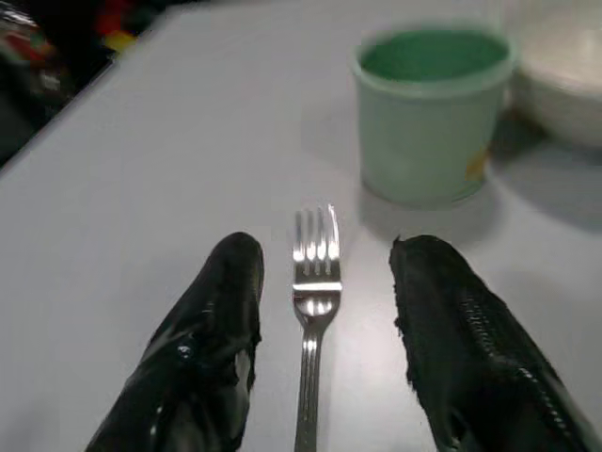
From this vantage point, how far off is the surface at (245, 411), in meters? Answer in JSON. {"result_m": 0.077}
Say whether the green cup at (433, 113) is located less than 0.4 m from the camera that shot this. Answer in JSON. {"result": true}
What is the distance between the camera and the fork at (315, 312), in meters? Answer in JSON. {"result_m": 0.199}
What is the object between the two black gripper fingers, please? A metal fork
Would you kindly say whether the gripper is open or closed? The gripper is open.
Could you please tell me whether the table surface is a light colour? Yes, the table surface is a light greyish white.
